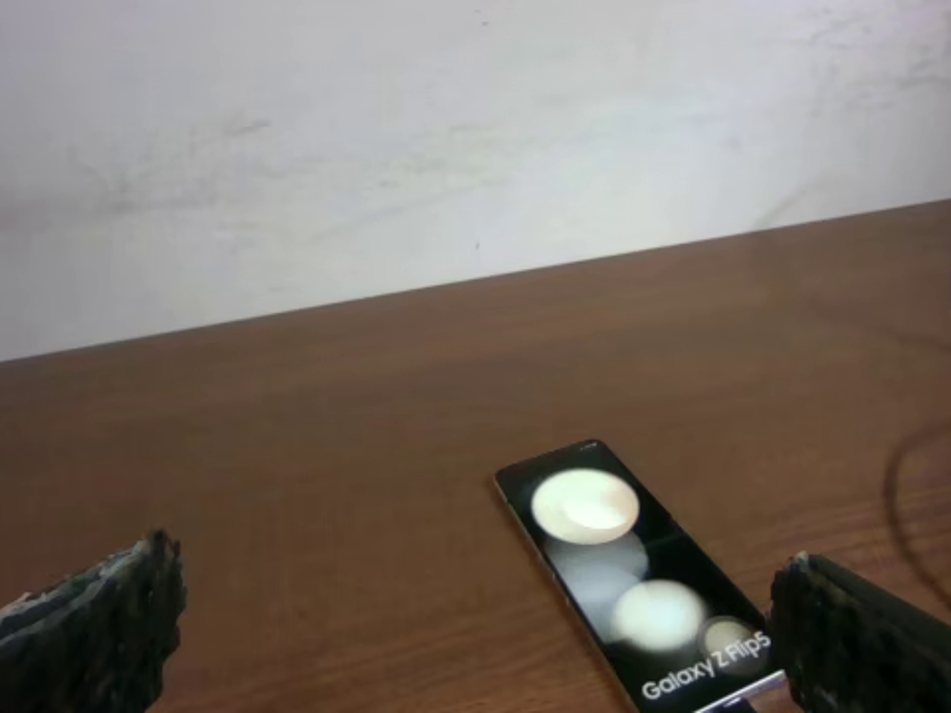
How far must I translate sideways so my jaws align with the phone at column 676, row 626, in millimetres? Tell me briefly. Maybe 81 millimetres right.
